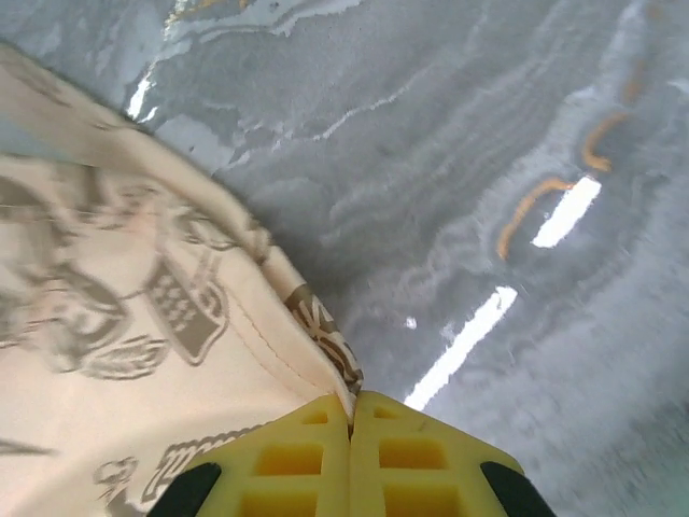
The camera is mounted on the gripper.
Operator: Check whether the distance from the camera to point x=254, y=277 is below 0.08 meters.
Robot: No.
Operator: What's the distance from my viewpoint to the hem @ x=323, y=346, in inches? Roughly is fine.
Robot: Somewhere near 4 inches.
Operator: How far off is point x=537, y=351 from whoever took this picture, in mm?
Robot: It's about 125 millimeters away.
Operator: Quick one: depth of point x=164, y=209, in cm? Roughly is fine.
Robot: It's about 12 centimeters away.
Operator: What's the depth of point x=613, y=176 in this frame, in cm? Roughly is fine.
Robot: Somewhere near 11 centimeters.
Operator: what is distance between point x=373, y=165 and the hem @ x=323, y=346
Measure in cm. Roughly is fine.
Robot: It comes to 5 centimeters.
